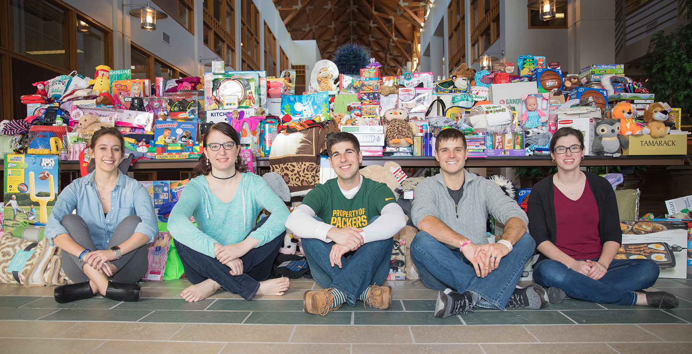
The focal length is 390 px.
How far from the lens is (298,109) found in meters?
3.44

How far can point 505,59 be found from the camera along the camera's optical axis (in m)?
8.46

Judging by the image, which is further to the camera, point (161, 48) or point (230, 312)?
point (161, 48)

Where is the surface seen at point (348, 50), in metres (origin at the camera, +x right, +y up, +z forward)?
(0.06, 2.75, 8.56)

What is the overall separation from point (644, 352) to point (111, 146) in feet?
8.50

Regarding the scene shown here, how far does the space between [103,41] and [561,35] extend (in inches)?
347

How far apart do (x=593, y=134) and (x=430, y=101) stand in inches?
49.0

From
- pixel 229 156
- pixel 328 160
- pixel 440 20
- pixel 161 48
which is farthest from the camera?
pixel 440 20

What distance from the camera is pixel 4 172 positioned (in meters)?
2.80

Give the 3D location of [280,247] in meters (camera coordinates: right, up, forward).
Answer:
(-0.39, -0.42, 2.37)

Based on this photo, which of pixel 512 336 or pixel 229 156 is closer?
pixel 512 336

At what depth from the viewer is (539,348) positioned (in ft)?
4.60

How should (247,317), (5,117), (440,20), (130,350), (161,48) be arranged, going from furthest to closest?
(440,20)
(161,48)
(5,117)
(247,317)
(130,350)

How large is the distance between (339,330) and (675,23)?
8.67 meters

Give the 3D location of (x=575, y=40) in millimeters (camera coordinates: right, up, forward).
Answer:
(4365, 2589, 7516)

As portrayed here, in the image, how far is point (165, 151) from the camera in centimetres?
312

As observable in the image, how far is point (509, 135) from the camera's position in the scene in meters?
2.98

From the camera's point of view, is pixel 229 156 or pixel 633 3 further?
pixel 633 3

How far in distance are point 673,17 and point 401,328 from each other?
8.52m

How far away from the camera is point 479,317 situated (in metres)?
1.72

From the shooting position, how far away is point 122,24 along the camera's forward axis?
612 cm

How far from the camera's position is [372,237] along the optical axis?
6.13 feet

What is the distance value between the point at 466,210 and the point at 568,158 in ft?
1.97
